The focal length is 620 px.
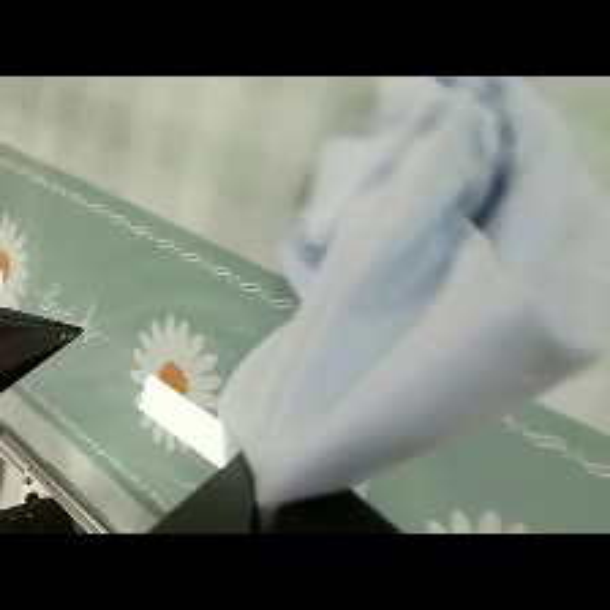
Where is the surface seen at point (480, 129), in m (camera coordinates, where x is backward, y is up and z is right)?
(-0.359, 0.121, 0.124)

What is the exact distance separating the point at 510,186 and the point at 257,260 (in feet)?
0.644

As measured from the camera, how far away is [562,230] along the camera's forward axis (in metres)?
0.338

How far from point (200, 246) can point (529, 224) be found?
0.873 ft

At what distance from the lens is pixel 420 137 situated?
0.383 meters

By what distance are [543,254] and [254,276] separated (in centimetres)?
21.5

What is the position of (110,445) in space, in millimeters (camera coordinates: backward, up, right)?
(-642, -109, -159)

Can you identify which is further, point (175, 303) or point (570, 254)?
point (175, 303)

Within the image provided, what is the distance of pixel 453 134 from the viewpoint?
1.214ft

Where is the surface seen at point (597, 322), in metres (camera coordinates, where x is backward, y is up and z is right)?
(-0.333, 0.009, 0.177)

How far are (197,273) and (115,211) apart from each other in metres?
0.122

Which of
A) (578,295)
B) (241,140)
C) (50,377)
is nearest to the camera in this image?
(578,295)

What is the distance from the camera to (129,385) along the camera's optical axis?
60.8cm

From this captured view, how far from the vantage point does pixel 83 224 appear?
0.625 m

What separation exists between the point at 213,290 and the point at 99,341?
0.573 feet

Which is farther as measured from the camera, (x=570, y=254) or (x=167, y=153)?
(x=167, y=153)

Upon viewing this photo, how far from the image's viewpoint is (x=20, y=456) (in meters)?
0.746

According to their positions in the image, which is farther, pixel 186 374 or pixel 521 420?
pixel 186 374

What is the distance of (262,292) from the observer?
1.585 ft

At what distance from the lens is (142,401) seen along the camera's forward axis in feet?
1.959

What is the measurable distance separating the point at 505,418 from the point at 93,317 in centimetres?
41.5

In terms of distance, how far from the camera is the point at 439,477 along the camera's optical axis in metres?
0.404

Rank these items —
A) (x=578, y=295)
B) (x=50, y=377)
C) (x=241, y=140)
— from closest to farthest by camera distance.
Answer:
(x=578, y=295) → (x=241, y=140) → (x=50, y=377)
